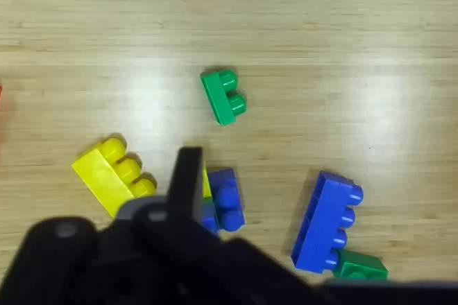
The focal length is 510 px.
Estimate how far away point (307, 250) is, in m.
0.656
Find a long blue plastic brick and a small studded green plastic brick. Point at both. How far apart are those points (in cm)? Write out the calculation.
Long blue plastic brick: at (322, 238), depth ≈ 65.5 cm
Small studded green plastic brick: at (359, 265), depth ≈ 65.7 cm
Gap across the image ≈ 6.0 cm
Depth gap = 65.7 - 65.5 = 0.2 cm
Distance = sqrt(gap across the image^2 + depth gap^2) = sqrt(6.0^2 + 0.2^2) = 6.0 cm
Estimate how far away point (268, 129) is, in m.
0.648
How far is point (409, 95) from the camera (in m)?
0.658
